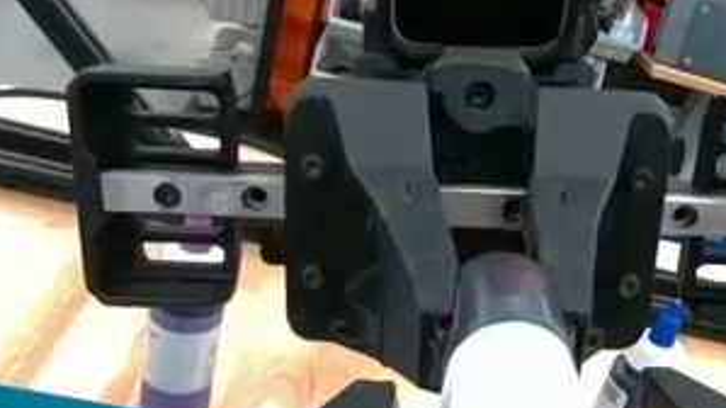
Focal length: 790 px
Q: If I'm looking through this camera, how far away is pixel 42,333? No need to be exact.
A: 18in.
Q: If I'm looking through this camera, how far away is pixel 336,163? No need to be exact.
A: 6in.
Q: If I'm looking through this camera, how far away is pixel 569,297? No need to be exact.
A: 5in.
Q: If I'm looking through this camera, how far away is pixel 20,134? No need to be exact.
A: 24in.
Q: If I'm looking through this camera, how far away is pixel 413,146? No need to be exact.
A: 6in.
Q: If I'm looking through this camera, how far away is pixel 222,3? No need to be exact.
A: 110in.
